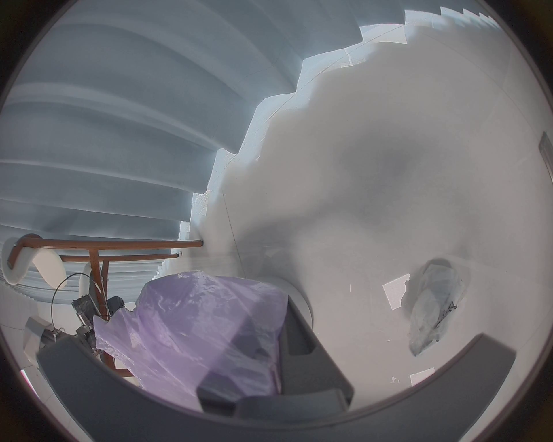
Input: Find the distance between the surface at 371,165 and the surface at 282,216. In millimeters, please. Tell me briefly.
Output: My estimate is 196 millimeters.
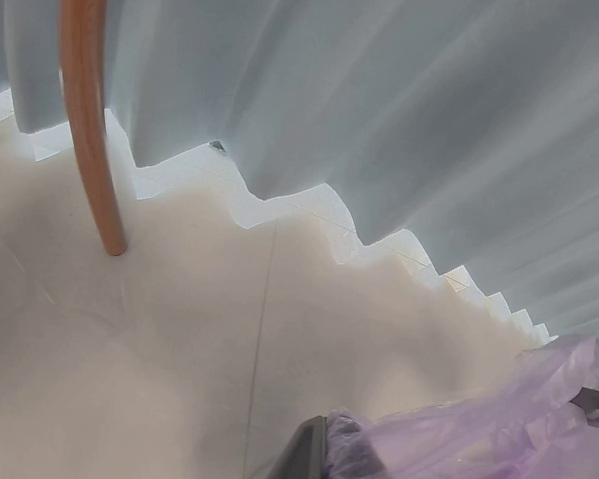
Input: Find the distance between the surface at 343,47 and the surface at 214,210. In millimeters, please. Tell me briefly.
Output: My estimate is 275 millimeters.
